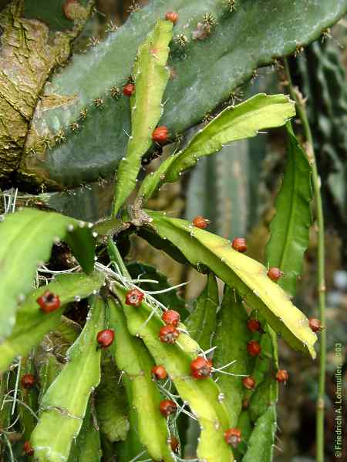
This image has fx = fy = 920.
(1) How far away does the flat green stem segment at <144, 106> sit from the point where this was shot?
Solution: 69.1 centimeters, roughly.
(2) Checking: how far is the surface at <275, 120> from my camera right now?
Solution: 69.0 centimeters.
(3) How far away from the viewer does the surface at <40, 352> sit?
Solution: Approximately 72.5 centimeters.
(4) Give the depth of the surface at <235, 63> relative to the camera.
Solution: The camera is 74.8 centimeters from the surface at <235, 63>.
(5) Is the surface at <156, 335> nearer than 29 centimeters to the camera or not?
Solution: no
